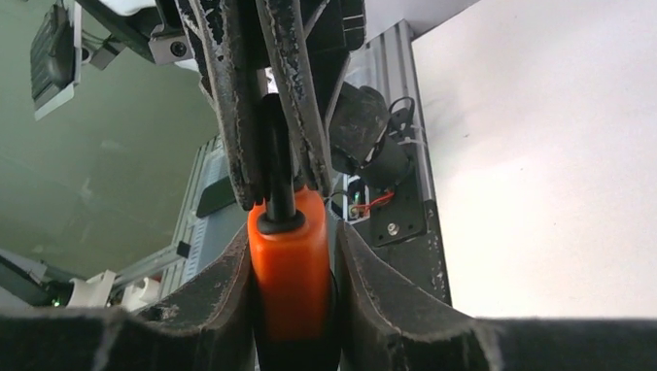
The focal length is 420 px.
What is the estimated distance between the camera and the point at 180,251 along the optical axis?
0.781 meters

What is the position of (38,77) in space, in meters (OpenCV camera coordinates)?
(-0.555, -0.207, 0.761)

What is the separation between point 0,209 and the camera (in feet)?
5.047

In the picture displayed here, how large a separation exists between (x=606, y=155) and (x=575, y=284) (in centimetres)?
12.3

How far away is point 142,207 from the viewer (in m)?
1.577

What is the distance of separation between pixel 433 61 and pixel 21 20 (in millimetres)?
1047

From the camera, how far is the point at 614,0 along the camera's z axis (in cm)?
46.5

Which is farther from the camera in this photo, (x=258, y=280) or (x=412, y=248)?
(x=412, y=248)

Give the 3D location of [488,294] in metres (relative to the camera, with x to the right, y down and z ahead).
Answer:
(0.147, 0.101, 0.397)

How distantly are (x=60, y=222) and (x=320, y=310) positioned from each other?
73.26 inches

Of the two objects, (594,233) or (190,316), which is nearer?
(190,316)

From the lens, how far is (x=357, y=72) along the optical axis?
2.391 ft

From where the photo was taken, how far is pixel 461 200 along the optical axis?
467mm

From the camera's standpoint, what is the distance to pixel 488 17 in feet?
1.907

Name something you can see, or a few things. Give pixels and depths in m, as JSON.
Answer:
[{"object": "black shackle", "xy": [278, 171], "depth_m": 0.088}]

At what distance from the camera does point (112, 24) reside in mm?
422

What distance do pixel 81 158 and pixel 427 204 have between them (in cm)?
131.5

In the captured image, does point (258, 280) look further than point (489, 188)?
No
